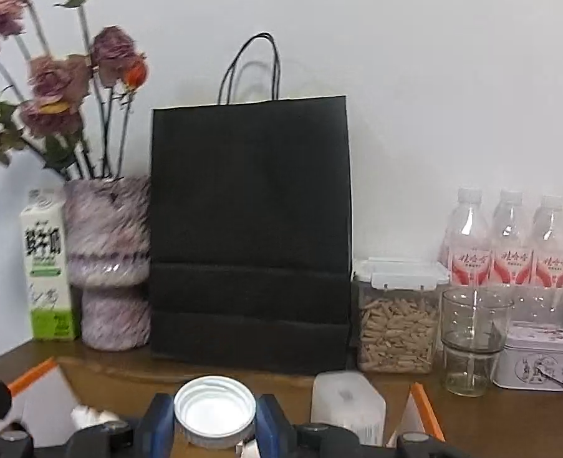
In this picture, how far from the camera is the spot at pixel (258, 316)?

56.9 centimetres.

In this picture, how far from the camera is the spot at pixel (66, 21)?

70.0 centimetres.

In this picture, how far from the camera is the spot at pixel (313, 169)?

54.0 centimetres.

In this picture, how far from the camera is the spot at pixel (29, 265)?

63.7 centimetres.

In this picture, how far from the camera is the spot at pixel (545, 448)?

36.1 centimetres.

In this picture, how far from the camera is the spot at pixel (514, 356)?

49.7 centimetres.

